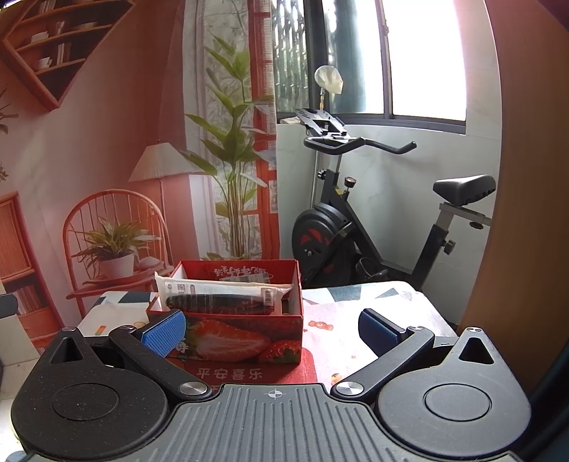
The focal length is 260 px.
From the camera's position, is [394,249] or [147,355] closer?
[147,355]

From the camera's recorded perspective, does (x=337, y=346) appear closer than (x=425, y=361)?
No

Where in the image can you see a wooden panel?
(526,213)

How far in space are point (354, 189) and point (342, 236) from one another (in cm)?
42.5

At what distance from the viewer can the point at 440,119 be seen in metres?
1.016

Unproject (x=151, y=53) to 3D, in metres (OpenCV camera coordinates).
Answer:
(-0.425, -0.684, 0.674)

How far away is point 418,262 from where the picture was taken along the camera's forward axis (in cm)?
91.4

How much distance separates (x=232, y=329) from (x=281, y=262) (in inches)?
9.58

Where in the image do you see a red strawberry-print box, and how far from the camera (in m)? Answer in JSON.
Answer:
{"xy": [245, 338], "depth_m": 0.481}

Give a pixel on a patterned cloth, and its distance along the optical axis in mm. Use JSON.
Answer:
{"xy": [341, 331], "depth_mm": 595}

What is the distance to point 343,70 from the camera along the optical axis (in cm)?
142.6

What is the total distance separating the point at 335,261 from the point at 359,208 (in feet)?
1.268

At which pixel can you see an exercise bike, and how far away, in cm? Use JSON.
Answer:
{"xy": [356, 227], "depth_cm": 116.5}

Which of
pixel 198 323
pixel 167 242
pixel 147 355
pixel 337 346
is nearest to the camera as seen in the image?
pixel 147 355

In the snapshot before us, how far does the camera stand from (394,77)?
3.779 feet

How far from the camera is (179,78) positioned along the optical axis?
30.30 inches

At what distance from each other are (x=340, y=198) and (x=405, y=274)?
0.456 meters

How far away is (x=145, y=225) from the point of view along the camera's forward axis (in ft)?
2.961

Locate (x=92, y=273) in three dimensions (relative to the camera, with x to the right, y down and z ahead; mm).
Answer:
(-674, 95, 833)

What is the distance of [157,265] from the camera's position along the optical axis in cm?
97.7

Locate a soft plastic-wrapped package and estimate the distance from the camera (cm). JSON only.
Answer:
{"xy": [221, 297], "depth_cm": 49.9}

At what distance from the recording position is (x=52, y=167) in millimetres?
632
